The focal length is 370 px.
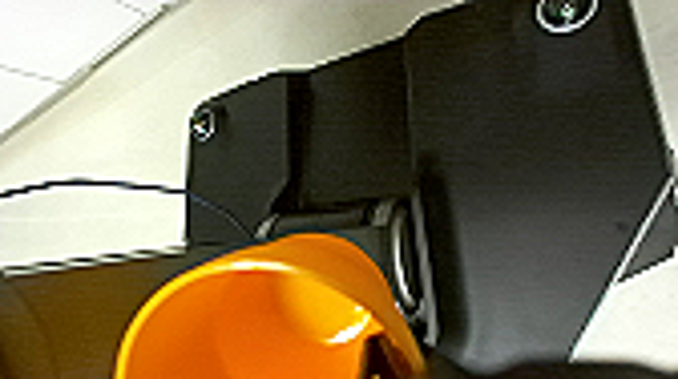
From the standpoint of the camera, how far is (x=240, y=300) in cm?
15.5

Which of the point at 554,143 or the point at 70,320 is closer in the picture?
the point at 70,320

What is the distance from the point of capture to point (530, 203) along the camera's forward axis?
1.220 ft

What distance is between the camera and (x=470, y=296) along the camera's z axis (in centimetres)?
37.7

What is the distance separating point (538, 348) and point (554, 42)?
313 mm

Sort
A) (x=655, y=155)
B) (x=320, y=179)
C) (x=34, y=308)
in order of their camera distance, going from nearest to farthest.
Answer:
(x=34, y=308)
(x=655, y=155)
(x=320, y=179)

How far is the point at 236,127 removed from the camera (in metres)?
0.602

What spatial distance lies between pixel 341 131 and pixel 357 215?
0.200m

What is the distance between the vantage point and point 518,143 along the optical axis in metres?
0.386

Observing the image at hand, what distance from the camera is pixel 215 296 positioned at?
142 mm

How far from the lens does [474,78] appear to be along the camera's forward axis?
41.7 centimetres

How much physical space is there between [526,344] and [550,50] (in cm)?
30.3

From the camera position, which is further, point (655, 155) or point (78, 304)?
point (655, 155)

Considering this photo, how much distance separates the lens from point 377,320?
10.7cm

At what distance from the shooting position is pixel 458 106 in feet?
1.372

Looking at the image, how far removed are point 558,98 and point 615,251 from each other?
6.28 inches

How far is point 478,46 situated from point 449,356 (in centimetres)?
34.4

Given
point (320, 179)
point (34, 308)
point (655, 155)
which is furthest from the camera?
point (320, 179)

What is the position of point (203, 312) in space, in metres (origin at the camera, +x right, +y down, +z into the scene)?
(-0.051, 0.047, 0.139)

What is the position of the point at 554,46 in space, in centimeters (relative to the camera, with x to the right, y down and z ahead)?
(22.8, -15.1, 38.3)

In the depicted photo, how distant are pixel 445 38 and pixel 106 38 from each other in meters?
1.016

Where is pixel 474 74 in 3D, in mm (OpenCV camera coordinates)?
(156, -132, 417)

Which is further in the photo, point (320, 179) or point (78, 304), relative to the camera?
point (320, 179)
